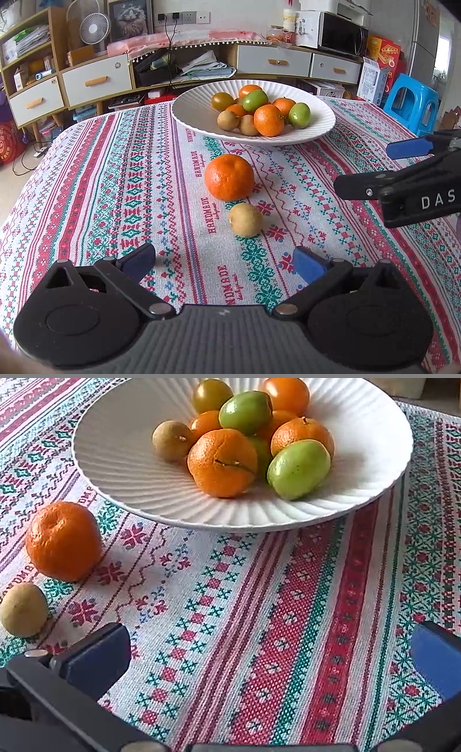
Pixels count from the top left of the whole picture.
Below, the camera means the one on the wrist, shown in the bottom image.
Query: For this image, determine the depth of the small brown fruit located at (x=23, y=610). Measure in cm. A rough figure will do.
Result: 19 centimetres or so.
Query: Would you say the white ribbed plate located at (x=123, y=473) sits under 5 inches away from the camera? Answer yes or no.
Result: no
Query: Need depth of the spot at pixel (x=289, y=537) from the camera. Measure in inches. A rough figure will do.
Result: Estimated at 10 inches.
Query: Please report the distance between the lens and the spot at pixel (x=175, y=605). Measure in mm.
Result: Somewhere near 213 millimetres.
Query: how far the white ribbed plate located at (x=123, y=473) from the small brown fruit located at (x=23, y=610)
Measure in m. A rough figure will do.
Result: Just about 0.10 metres.
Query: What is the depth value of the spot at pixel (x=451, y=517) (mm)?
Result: I'd say 252 millimetres.
